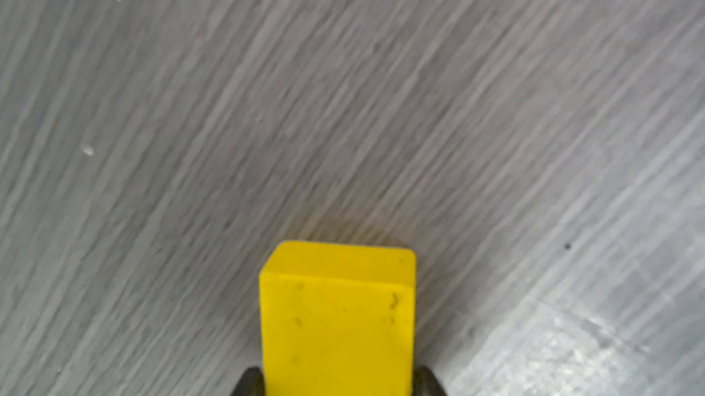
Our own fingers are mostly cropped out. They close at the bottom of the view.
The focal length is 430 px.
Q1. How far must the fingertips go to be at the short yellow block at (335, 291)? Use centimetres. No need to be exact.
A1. The short yellow block at (335, 291) is 3 cm away.

